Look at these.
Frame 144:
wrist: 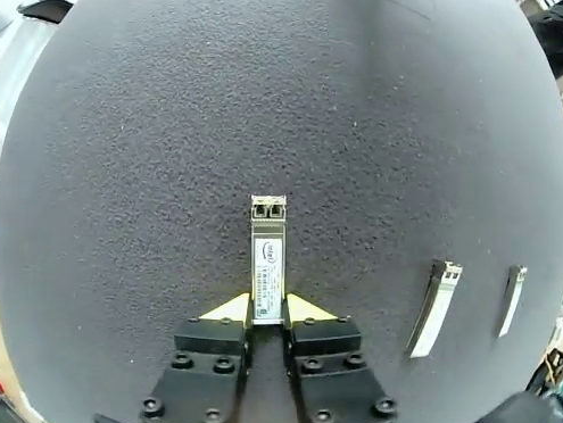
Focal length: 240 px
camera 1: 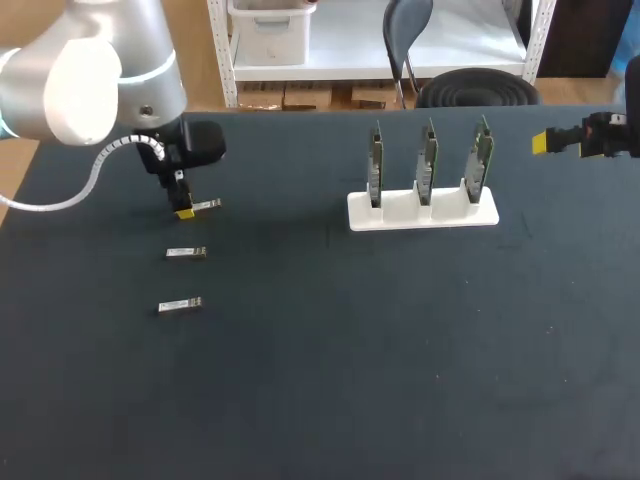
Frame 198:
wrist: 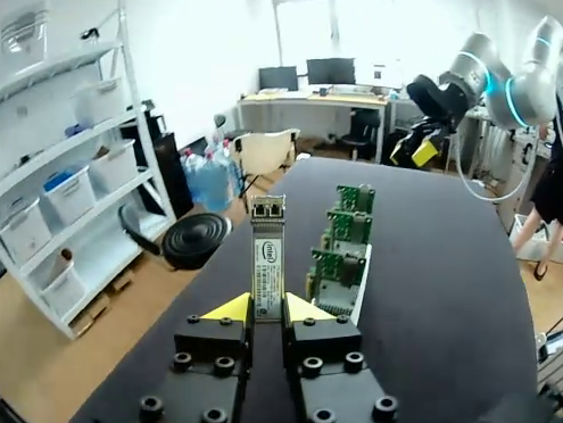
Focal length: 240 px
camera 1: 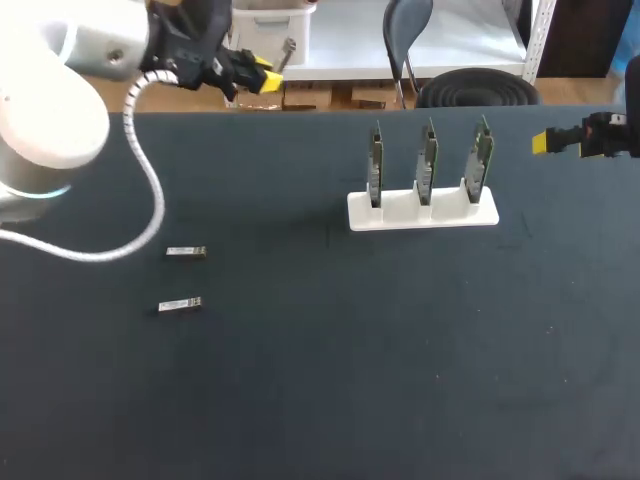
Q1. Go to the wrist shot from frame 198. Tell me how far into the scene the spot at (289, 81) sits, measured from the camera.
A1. Roughly 296.3 cm.

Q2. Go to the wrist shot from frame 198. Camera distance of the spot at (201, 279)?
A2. 42.4 cm.

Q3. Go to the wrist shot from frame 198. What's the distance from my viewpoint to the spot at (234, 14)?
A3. Its depth is about 234.7 cm.

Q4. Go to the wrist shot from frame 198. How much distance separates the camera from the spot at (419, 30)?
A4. Close to 189.5 cm.

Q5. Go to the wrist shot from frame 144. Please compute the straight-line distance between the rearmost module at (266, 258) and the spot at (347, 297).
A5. Just about 4.3 cm.

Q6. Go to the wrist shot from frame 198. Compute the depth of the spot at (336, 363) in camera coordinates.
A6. The depth is 7.3 cm.

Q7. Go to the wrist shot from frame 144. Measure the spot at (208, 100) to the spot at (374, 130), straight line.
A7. They're about 8.3 cm apart.

